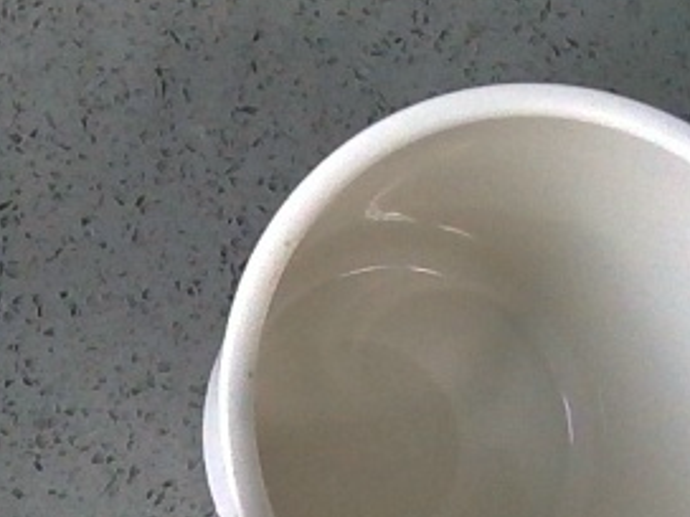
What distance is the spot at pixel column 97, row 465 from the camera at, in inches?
8.2 inches

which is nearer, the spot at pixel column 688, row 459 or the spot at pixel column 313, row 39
the spot at pixel column 688, row 459

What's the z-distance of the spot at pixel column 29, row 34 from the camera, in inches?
9.0 inches

